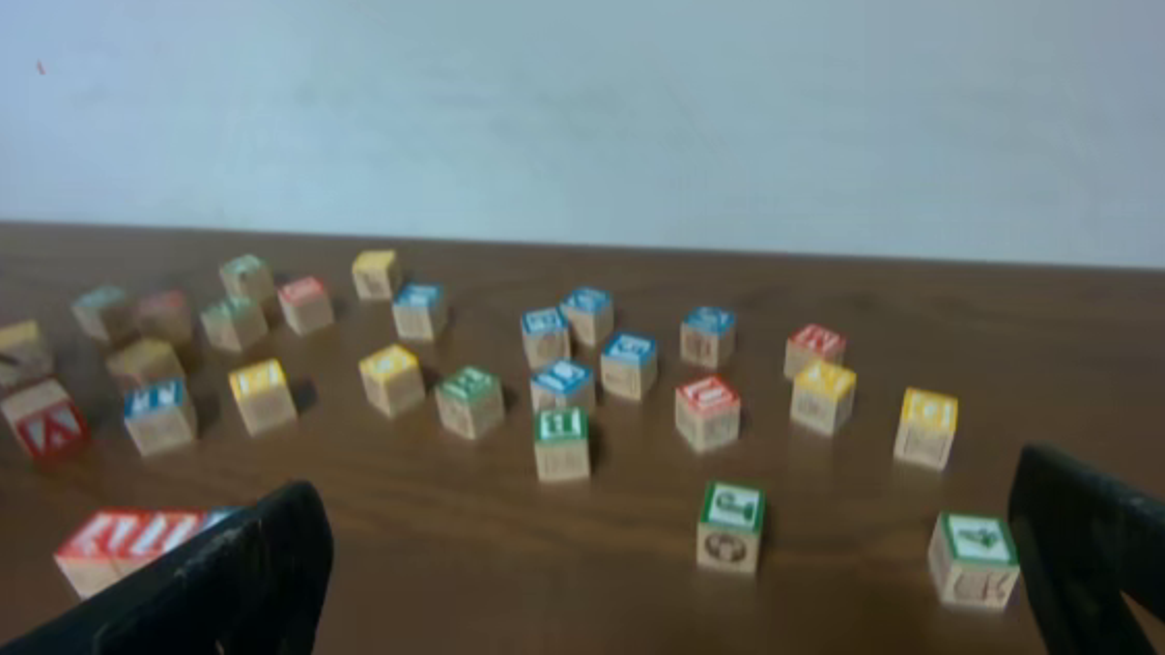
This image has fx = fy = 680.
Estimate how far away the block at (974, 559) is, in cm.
31.0
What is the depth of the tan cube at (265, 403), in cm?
45.7
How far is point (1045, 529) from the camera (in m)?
0.086
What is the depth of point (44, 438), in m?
0.418
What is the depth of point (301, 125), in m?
0.641
